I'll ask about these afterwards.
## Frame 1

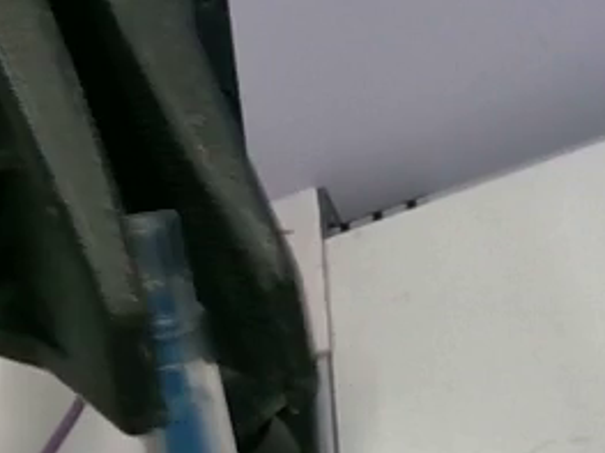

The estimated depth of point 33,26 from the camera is ninety-seven millimetres.
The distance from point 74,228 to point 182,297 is eleven millimetres.
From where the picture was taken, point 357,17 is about six hundred ninety-five millimetres away.
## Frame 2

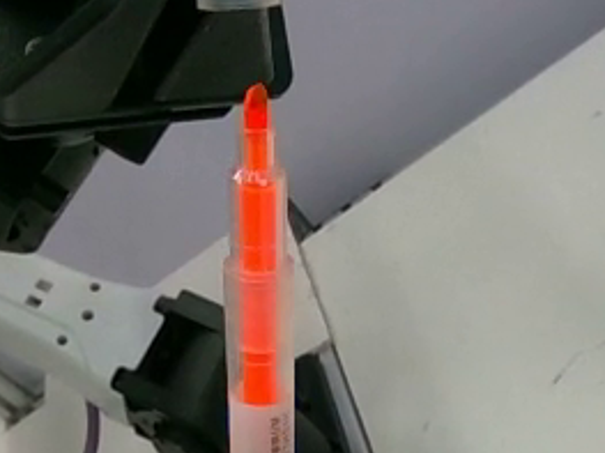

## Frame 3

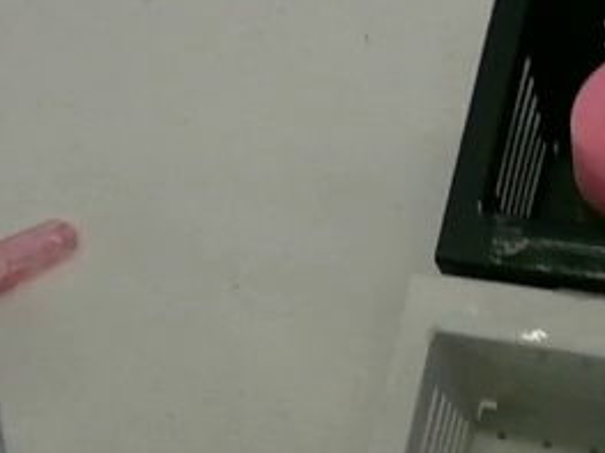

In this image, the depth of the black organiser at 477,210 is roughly two hundred seventy-three millimetres.
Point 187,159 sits four hundred seventy-two millimetres from the camera.
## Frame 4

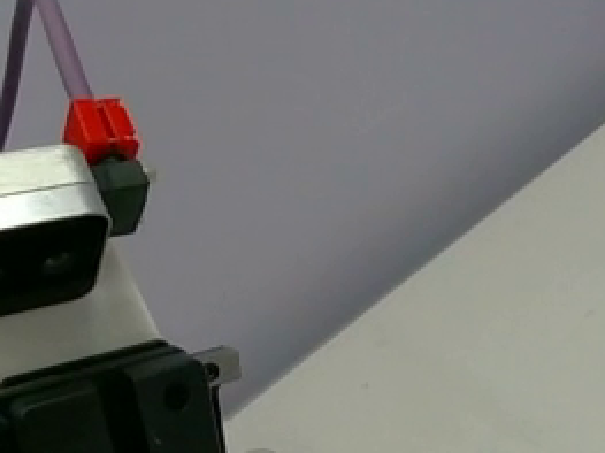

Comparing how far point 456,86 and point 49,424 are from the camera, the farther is point 456,86.
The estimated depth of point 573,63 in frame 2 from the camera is six hundred eighty-one millimetres.
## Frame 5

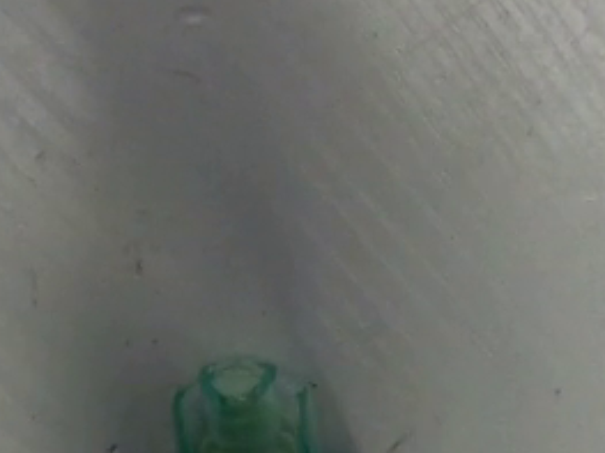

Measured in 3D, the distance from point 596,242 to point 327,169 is forty millimetres.
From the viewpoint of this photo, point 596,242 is one hundred thirty millimetres away.
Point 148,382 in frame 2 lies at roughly four hundred forty-five millimetres from the camera.
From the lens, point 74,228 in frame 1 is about eighty millimetres away.
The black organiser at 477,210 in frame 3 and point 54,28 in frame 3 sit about three hundred forty-three millimetres from each other.
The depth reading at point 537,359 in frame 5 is one hundred thirty-seven millimetres.
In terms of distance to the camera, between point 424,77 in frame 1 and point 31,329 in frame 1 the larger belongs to point 424,77 in frame 1.
